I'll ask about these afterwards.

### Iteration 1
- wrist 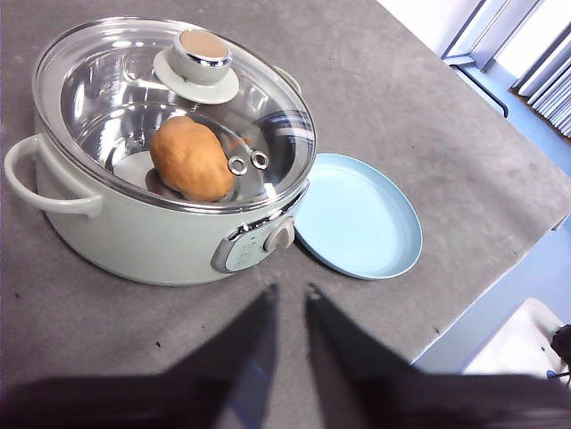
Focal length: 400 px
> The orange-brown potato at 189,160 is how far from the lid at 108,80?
Roughly 0.109 metres
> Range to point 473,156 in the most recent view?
Roughly 0.773 metres

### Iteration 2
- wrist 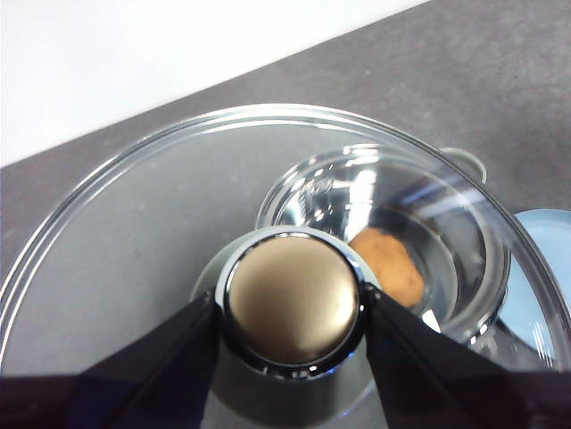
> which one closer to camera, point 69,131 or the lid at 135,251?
The lid at 135,251
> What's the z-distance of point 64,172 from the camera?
Roughly 0.665 metres
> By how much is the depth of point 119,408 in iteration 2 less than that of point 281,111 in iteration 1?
0.361 metres
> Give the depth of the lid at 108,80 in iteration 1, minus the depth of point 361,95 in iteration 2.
-0.339 metres
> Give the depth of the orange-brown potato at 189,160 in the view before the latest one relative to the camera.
Roughly 0.364 metres
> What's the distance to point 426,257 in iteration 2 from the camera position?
Roughly 0.430 metres
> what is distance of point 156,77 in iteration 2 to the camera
Roughly 0.705 metres
